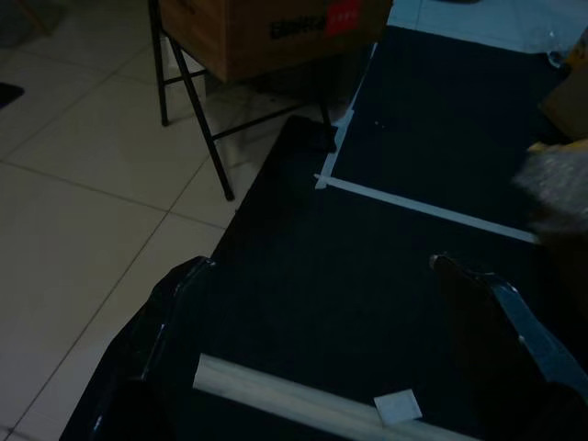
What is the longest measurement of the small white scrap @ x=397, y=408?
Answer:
approx. 3.1 inches
